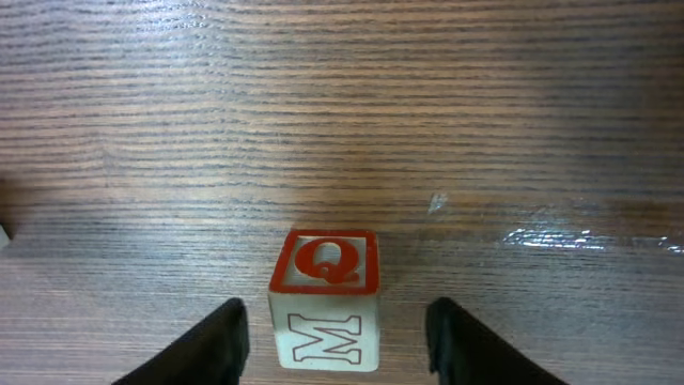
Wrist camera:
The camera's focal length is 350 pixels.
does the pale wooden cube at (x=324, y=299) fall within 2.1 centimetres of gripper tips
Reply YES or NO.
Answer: YES
